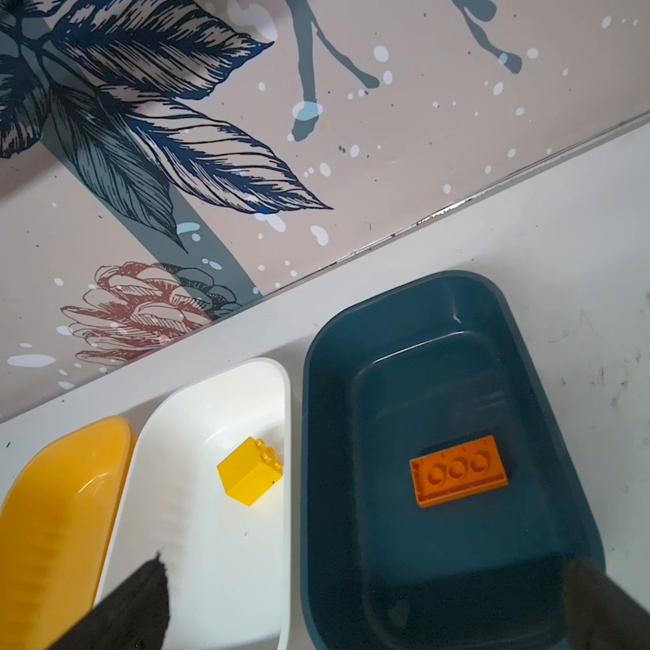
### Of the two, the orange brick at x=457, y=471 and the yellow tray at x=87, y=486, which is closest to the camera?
the orange brick

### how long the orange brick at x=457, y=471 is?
about 0.063 meters

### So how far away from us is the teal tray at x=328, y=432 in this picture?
about 0.317 meters

